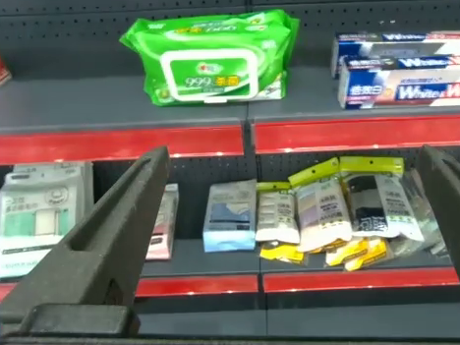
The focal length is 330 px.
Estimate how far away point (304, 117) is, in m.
0.42
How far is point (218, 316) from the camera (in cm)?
101.3
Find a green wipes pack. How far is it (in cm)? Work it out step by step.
Location: (211, 58)
Endpoints: (208, 16), (214, 102)
Span in pixels = sqrt((214 - 208)**2 + (102 - 16)**2) = 86 px
Physical span ~ 11.0 cm
Depth = focal length * physical span / span in pixels = 330 * 11.0 / 86 = 42.2 cm
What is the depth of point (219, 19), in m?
0.42
